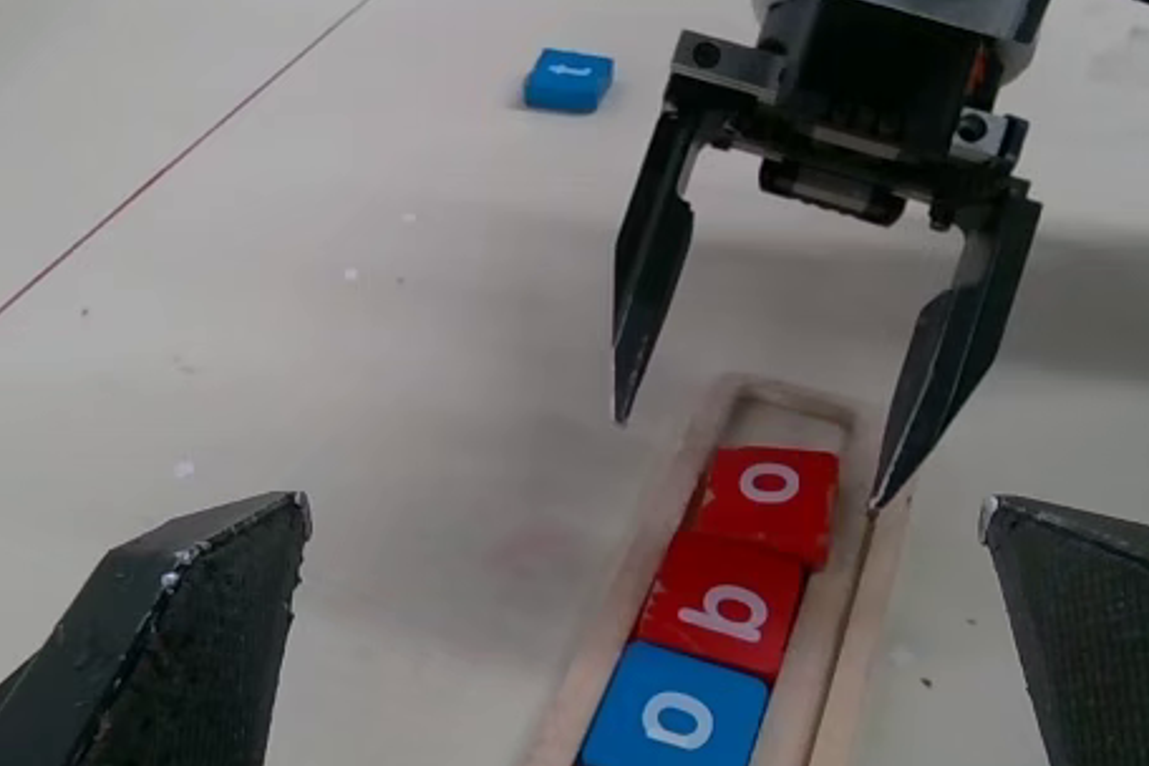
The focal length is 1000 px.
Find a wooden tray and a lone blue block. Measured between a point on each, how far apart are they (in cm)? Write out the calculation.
Wooden tray: pixel (840, 716), depth ≈ 20.9 cm
Lone blue block: pixel (570, 79), depth ≈ 38.6 cm
Difference in the image plane ≈ 20.9 cm
Depth difference = 38.6 - 20.9 = 17.7 cm
Total distance = √(difference in the image plane² + depth difference²) = √(20.9² + 17.7²) = 27.4 cm
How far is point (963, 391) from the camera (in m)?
0.21
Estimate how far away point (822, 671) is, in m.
0.22
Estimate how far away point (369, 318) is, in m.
0.30
